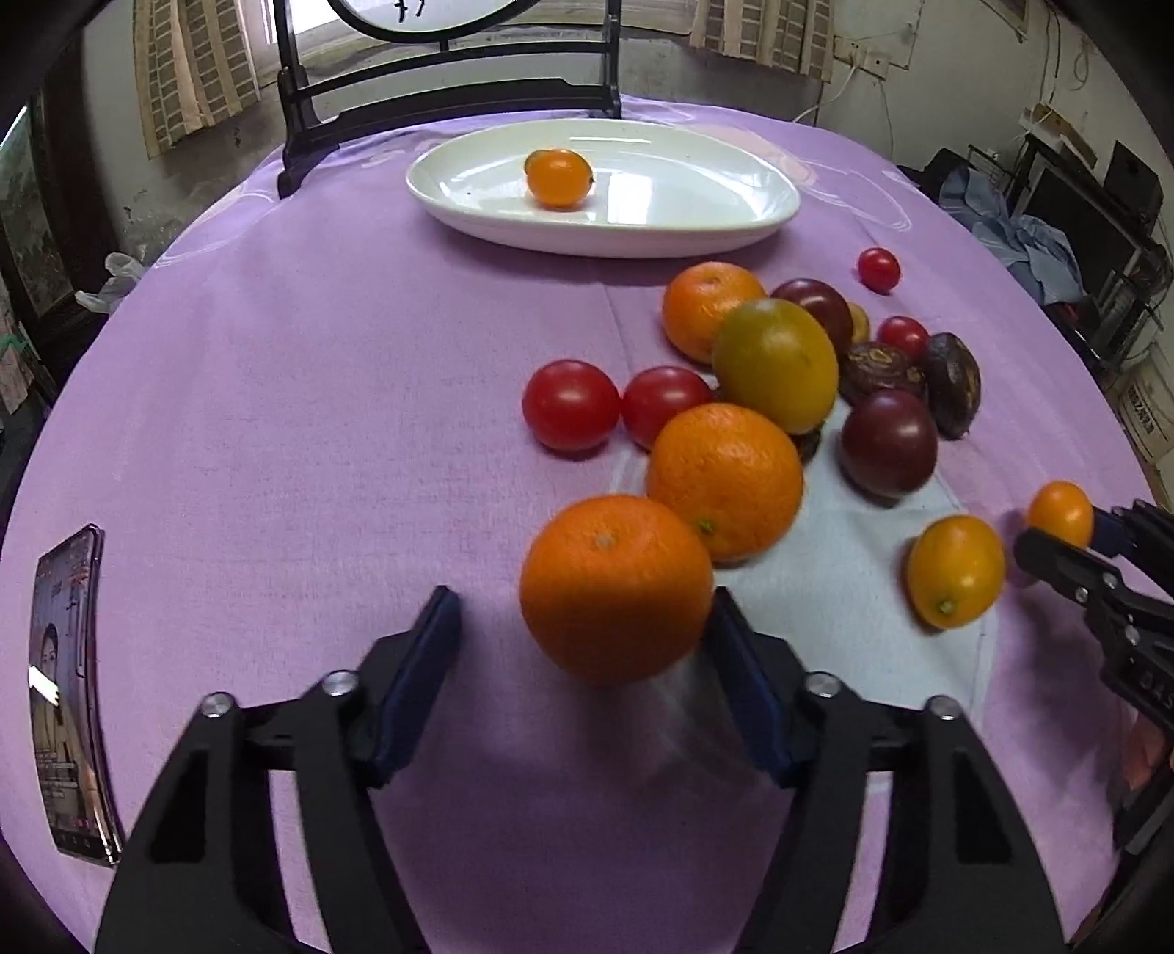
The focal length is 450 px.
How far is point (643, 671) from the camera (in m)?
0.09
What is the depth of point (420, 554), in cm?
12.9
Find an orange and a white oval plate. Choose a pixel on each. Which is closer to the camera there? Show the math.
Orange: at (617, 581), depth ≈ 9.1 cm
White oval plate: at (670, 194), depth ≈ 26.0 cm
Comparison: 9.1 < 26.0
Closer: orange
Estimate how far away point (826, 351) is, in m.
0.11
